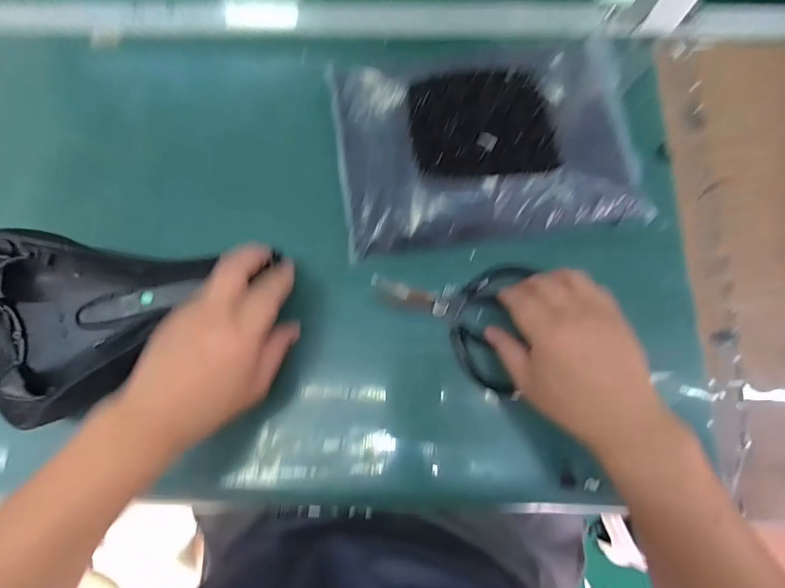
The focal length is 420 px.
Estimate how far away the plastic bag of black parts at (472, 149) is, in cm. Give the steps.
Endpoints: (337, 162), (628, 124)
Physical size: about 29.5 cm
Size in the image = sqrt((628 - 337)^2 + (162 - 124)^2) = 293 px
Distance from the camera = focal length * physical size / size in the image = 420 * 29.5 / 293 = 42.3 cm
